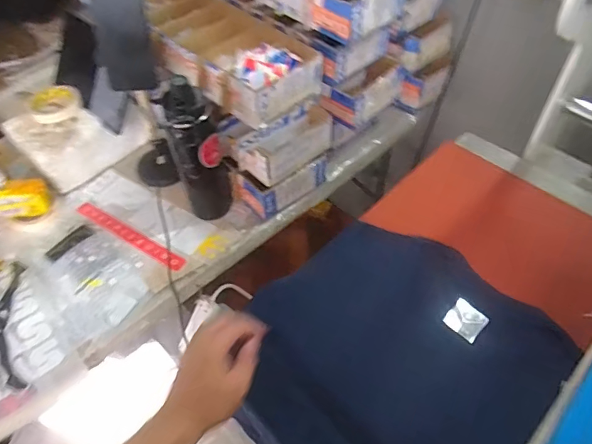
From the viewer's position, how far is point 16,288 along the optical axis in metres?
0.770

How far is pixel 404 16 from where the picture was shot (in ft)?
2.898

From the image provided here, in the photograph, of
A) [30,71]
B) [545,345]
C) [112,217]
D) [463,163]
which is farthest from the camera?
[30,71]

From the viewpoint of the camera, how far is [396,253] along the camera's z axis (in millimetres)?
643

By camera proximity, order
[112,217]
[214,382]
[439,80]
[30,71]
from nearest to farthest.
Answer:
[214,382]
[112,217]
[439,80]
[30,71]

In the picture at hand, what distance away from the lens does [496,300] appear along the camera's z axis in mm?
598

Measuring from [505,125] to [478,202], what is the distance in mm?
463

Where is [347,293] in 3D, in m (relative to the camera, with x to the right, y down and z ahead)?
(0.073, 0.100, 0.627)

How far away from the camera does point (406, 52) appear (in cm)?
95.2

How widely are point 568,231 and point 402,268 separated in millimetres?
234

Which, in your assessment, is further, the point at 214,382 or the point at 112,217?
the point at 112,217

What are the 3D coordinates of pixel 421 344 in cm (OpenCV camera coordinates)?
(17.4, 16.9, 61.1)

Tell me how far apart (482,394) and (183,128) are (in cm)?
56.1

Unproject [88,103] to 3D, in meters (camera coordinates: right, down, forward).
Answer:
(-0.420, -0.240, 0.915)

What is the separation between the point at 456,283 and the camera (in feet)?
2.035

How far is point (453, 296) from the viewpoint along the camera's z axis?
61.4 centimetres

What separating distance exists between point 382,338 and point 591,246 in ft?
1.004

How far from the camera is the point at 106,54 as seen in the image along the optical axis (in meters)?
0.702

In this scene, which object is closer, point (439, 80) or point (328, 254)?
point (328, 254)

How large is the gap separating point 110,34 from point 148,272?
1.276 feet

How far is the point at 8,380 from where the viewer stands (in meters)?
0.672

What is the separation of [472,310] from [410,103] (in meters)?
0.584

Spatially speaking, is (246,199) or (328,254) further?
(246,199)
